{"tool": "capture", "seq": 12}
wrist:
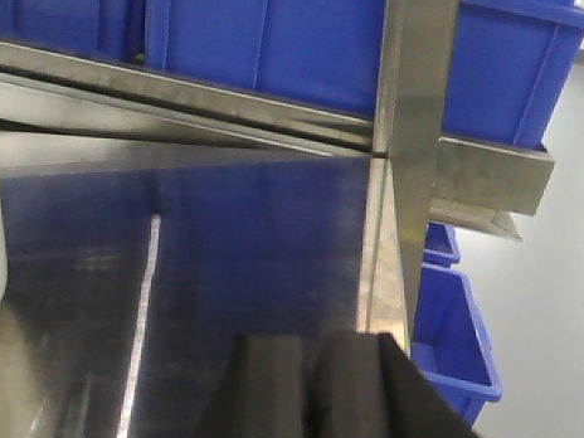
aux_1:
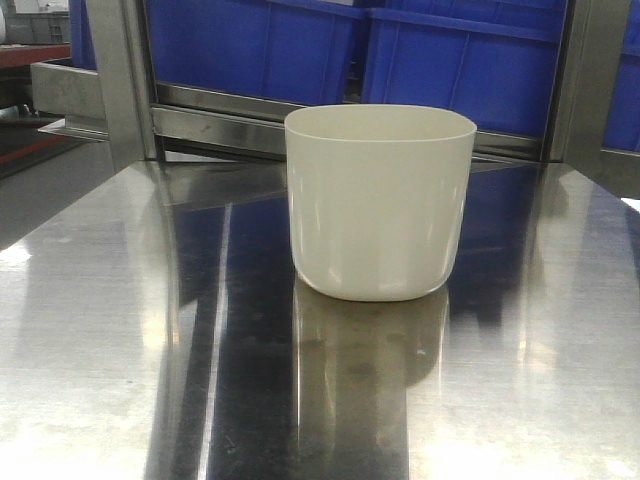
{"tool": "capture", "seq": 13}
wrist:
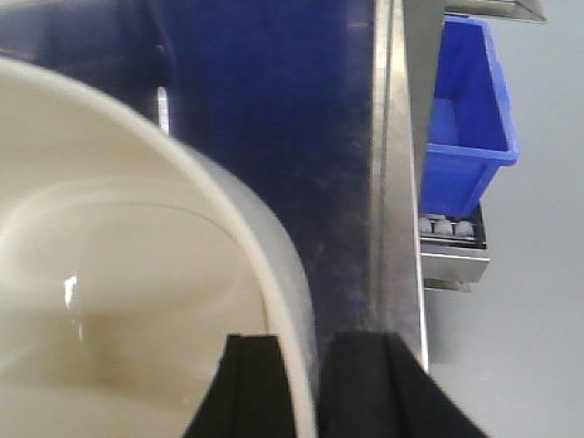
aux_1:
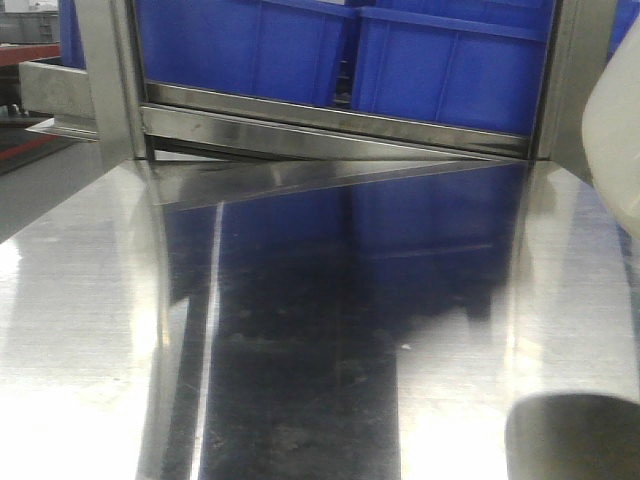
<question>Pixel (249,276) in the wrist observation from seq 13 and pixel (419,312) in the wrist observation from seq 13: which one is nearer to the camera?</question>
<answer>pixel (249,276) in the wrist observation from seq 13</answer>
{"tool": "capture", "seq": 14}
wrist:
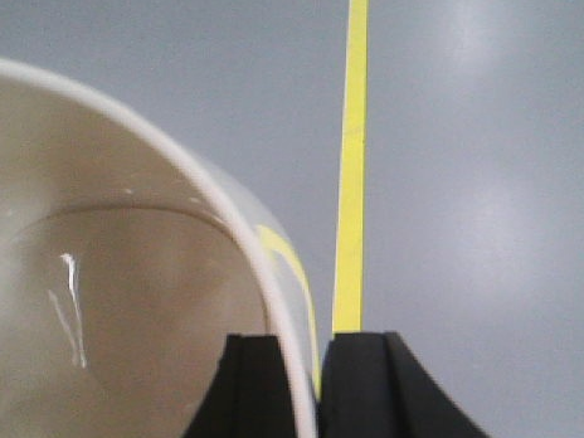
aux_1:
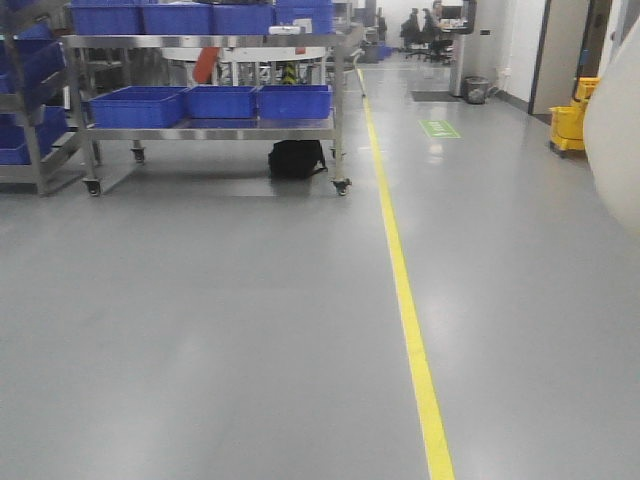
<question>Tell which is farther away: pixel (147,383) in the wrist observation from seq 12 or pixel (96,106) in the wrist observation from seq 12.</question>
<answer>pixel (96,106) in the wrist observation from seq 12</answer>
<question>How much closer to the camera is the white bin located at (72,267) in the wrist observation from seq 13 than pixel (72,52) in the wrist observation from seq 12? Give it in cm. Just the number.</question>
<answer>47.2</answer>
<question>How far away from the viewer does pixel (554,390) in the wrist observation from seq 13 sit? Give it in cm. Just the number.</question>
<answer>103.8</answer>
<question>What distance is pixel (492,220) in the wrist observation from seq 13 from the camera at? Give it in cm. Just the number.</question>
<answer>124.5</answer>
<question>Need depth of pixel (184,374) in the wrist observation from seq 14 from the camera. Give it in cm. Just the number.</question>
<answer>20.9</answer>
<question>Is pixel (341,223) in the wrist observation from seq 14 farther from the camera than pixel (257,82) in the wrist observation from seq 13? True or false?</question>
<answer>true</answer>
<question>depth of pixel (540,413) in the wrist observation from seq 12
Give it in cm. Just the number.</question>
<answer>140.4</answer>
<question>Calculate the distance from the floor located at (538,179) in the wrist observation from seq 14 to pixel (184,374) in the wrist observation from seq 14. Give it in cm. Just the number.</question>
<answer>128.9</answer>
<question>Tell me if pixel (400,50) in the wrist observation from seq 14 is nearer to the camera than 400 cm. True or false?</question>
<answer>true</answer>
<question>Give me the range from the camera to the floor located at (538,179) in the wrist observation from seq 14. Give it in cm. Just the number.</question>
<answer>135.5</answer>
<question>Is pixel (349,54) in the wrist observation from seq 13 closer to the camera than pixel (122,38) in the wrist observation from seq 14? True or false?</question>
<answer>true</answer>
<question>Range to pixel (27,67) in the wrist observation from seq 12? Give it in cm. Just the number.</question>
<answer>65.0</answer>
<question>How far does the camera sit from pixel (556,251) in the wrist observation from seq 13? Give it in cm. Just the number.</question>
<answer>118.7</answer>
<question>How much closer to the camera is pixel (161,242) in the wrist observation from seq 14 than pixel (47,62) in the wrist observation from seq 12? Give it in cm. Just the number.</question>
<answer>43.8</answer>
